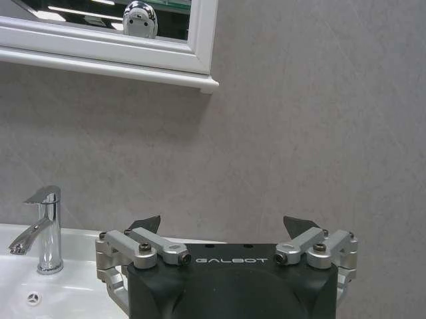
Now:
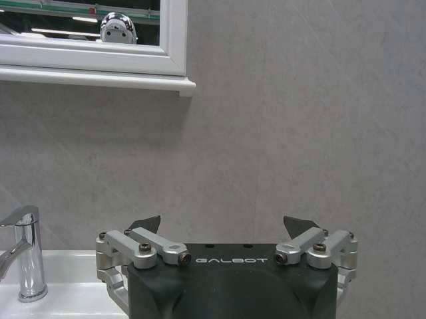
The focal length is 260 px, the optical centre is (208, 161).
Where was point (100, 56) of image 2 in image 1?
[131, 49]
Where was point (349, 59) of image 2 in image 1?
[368, 68]
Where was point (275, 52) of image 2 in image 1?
[296, 56]
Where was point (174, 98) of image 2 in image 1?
[194, 94]
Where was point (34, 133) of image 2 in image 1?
[60, 117]
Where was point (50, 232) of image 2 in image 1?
[67, 212]
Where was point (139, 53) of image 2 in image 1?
[166, 49]
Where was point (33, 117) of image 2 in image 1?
[60, 102]
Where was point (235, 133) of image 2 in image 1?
[250, 132]
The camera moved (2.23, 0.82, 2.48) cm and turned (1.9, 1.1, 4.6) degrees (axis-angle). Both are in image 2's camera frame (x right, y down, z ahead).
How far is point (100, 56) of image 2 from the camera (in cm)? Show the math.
Same point in image 1: (131, 49)
Lens distortion: small
With the camera's turn undone = (131, 49) rotated by (-1.9, -1.1, -4.6) degrees = (118, 65)
Disparity in x = 118 − 100 = 18 px
Pixels from centre = 118 − 208 = -90 px
Depth = (focal length × move right − pixels from centre × move ahead) / disparity = (260 × 2.23 − (-90) × 2.48) / 18 = (579.8 − (-223.2)) / 18 = 803 / 18 = 44.6 cm
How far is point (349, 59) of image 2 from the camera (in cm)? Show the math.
Same point in image 1: (368, 68)
Lens distortion: small
With the camera's turn undone = (368, 68) rotated by (-1.9, -1.1, -4.6) degrees = (352, 67)
Disparity in y = 67 − 59 = 8 px, too small to triangulate
Estimated depth ≈ 61.8 cm
